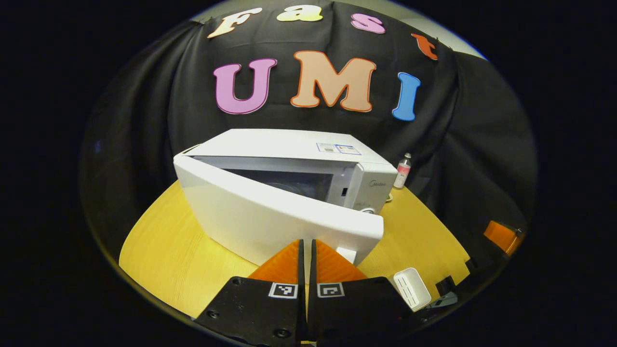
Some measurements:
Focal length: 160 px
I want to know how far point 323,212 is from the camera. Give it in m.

That's 0.132 m.

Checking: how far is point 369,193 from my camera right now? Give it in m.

0.253 m, roughly.

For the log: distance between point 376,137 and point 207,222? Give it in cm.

Somewhere around 69.2 cm.

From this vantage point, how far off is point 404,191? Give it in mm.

That's 599 mm.

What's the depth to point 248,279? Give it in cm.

Roughly 6.6 cm from the viewpoint.

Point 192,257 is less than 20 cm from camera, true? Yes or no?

No

